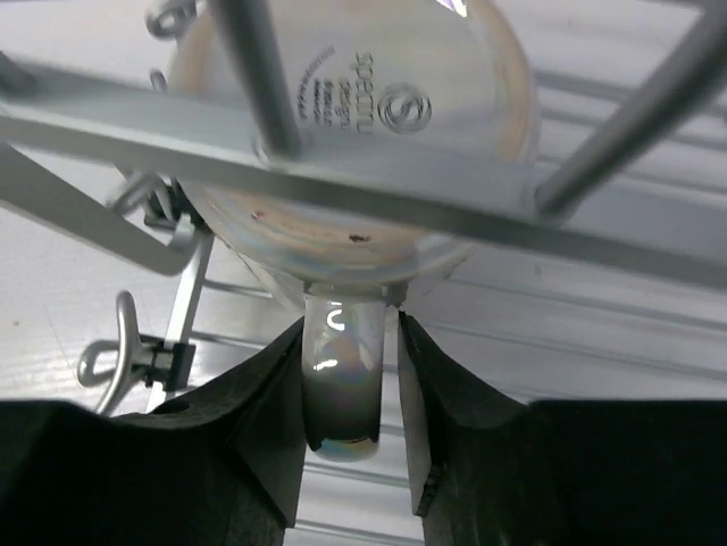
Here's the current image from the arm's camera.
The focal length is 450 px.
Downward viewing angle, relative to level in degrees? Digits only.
79
